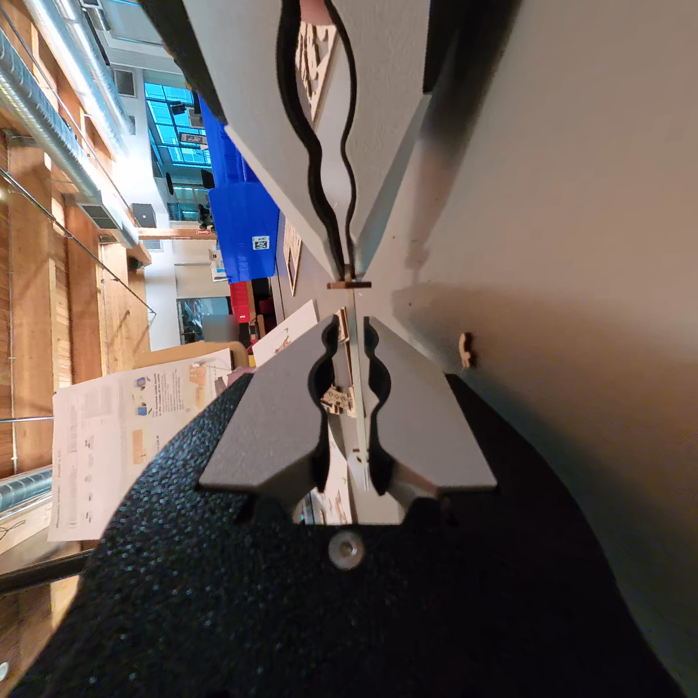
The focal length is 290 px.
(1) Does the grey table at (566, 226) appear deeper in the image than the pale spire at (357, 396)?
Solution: no
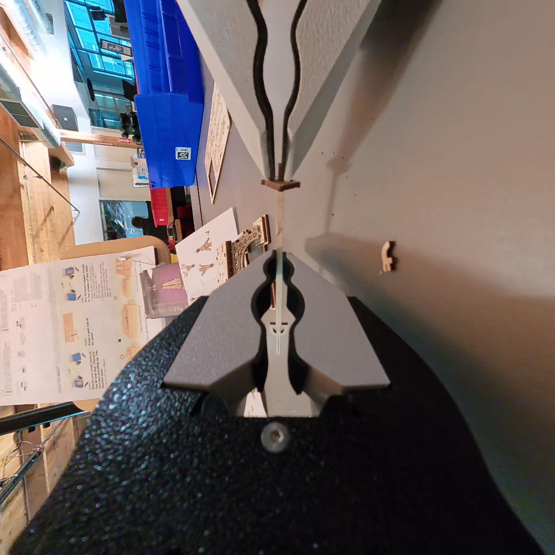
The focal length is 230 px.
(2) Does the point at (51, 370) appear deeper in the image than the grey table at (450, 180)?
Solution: yes
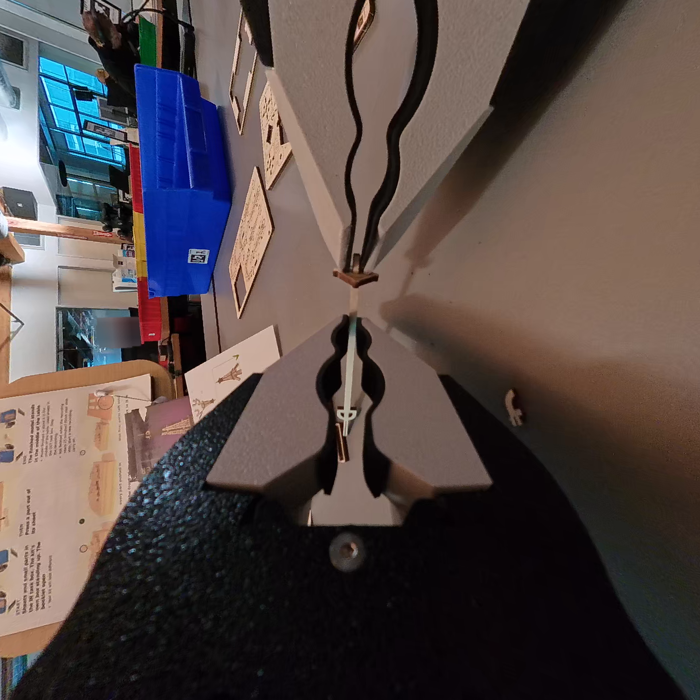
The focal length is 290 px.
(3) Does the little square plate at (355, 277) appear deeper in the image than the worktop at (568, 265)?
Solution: yes
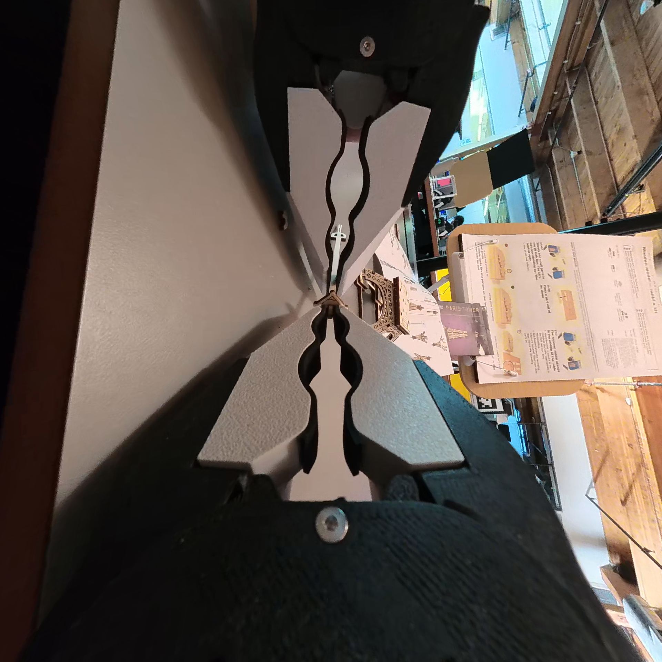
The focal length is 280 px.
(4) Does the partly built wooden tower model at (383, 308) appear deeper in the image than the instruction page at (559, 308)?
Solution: no
